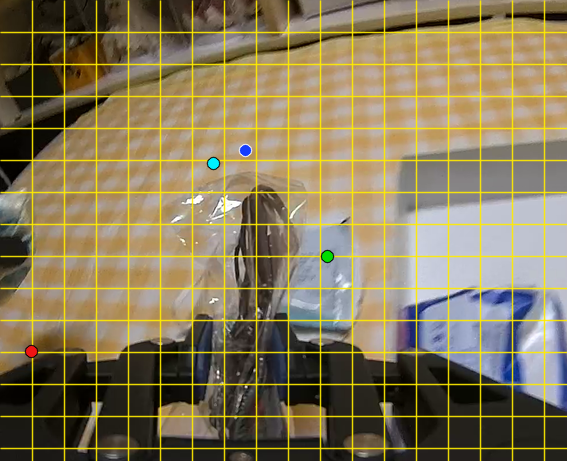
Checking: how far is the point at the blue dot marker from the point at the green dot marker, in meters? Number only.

0.191

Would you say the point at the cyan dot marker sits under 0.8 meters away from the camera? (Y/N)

Y

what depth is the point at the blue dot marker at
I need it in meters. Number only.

0.461

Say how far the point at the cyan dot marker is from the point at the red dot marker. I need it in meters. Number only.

0.273

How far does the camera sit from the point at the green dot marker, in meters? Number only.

0.321

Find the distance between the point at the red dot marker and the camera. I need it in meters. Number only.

0.325

